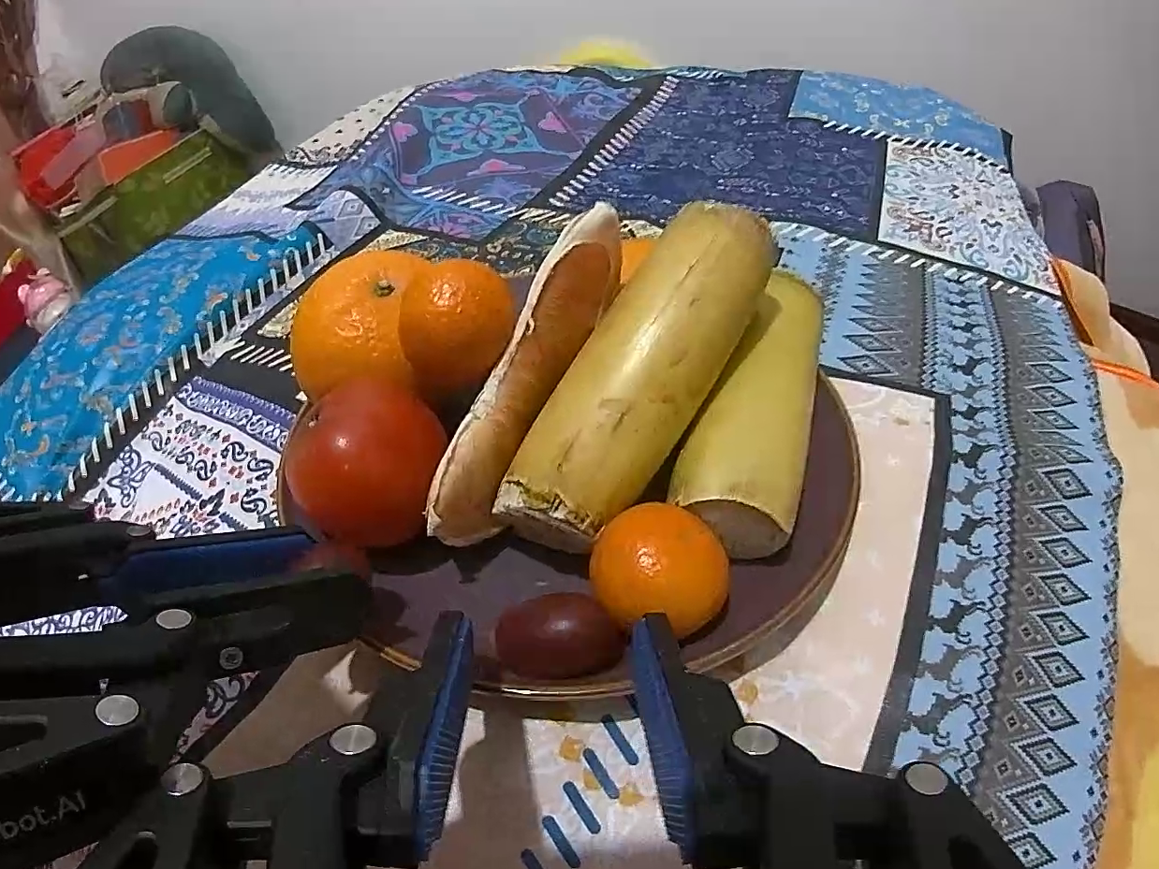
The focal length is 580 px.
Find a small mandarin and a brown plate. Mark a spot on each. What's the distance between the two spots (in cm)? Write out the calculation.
Small mandarin: at (658, 570), depth ≈ 13.0 cm
Brown plate: at (830, 527), depth ≈ 15.0 cm
Difference across the image ≈ 5.6 cm
Depth difference = 15.0 − 13.0 = 2.0 cm
Distance = √(difference across the image² + depth difference²) = √(5.6² + 2.0²) = 5.9 cm
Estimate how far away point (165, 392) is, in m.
0.255
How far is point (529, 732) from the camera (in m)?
0.139
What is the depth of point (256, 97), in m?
1.146
